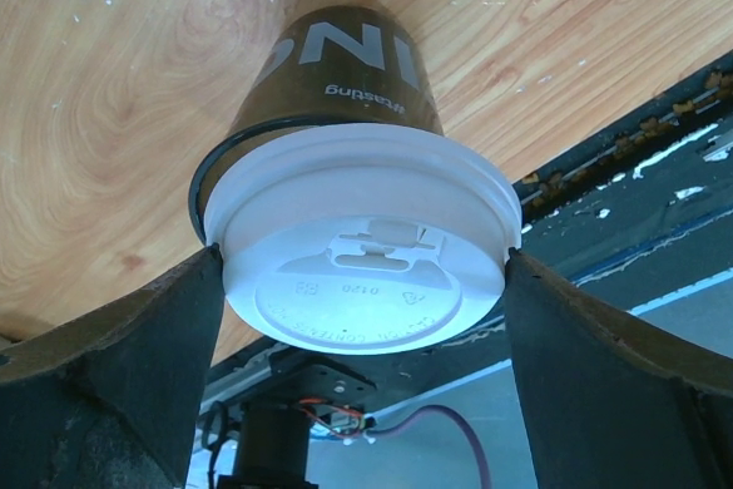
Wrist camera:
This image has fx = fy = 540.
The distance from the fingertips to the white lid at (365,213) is 3.4 cm.
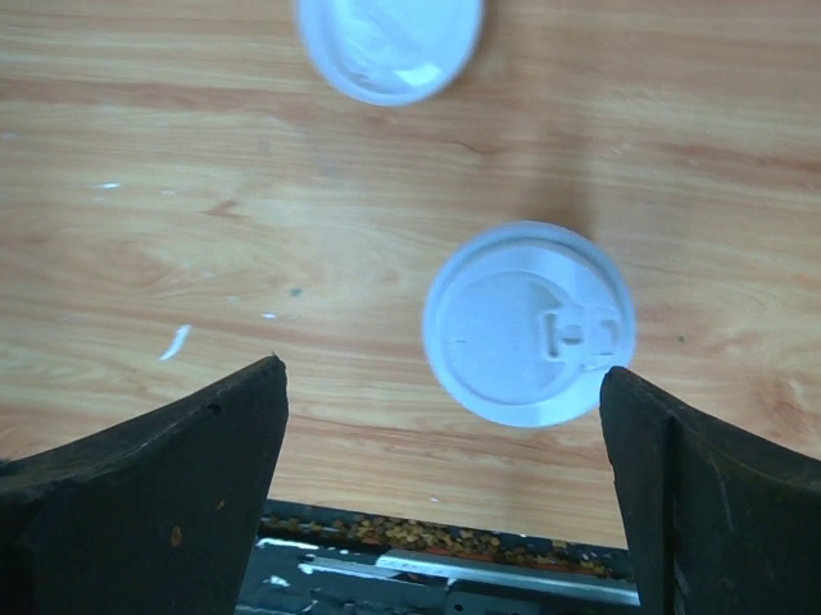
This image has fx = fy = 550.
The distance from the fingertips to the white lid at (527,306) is 8.2 cm.
